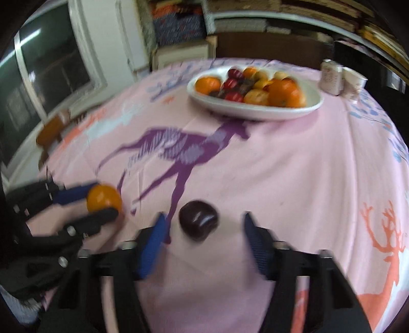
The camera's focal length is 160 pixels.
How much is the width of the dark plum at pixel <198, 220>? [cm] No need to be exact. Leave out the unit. 3
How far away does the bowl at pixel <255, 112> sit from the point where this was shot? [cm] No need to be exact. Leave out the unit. 18
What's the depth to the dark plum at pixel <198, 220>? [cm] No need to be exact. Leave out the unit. 11
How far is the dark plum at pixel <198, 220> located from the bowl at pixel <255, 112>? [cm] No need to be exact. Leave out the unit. 15
